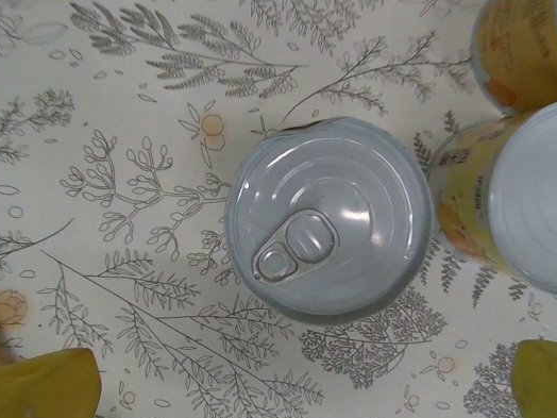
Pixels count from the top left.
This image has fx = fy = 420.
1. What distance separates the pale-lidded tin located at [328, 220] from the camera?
The camera is 146 mm from the pale-lidded tin located at [328, 220].
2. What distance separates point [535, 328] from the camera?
The camera is 216 mm from point [535, 328].
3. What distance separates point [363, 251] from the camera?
The camera is 148 mm from point [363, 251].
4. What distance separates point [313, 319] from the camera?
The camera is 148 mm from point [313, 319].
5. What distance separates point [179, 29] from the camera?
The camera is 200 mm from point [179, 29].
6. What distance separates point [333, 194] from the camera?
The camera is 146 mm from point [333, 194].
